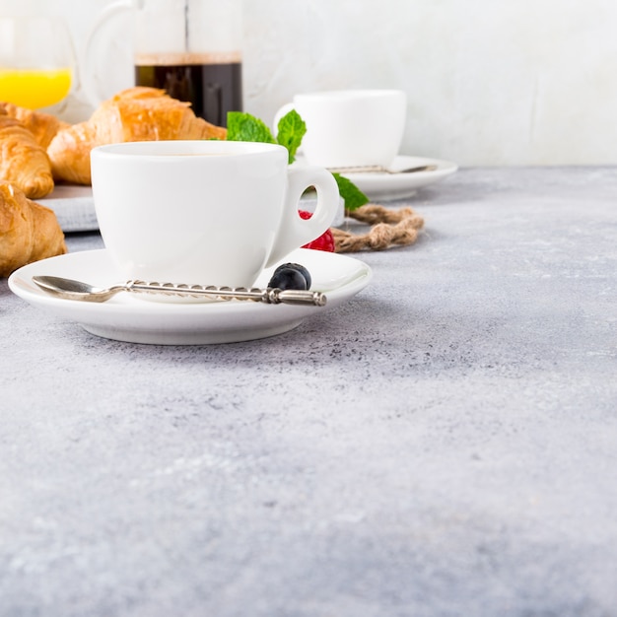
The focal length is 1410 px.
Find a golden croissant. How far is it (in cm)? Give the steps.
Position in the image: (124, 127)
Opposite edges: (47, 153), (191, 109)
Size in the image = √((191 - 47)² + (153 - 109)²) = 151 px
Real size ≈ 9.5 cm
Depth = focal length × real size / size in the image = 1410 × 9.5 / 151 = 88.7 cm
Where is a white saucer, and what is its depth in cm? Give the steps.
Position in the image: (186, 316)
Opposite edges: (15, 293), (367, 284)
Size in the image = √((367 - 15)² + (293 - 284)²) = 352 px
Real size ≈ 13.9 cm
Depth = focal length × real size / size in the image = 1410 × 13.9 / 352 = 55.7 cm
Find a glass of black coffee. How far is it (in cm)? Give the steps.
Position in the image: (196, 81)
Opposite edges: (135, 63), (241, 94)
Size in the image = √((241 - 135)² + (94 - 63)²) = 110 px
Real size ≈ 7.7 cm
Depth = focal length × real size / size in the image = 1410 × 7.7 / 110 = 98.7 cm
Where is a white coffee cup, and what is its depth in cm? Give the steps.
Position in the image: (203, 209)
Opposite edges: (95, 207), (335, 211)
Size in the image = √((335 - 95)² + (211 - 207)²) = 240 px
Real size ≈ 9.8 cm
Depth = focal length × real size / size in the image = 1410 × 9.8 / 240 = 57.6 cm
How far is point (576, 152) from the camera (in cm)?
114.9
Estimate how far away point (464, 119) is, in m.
1.139
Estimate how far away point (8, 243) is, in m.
0.668
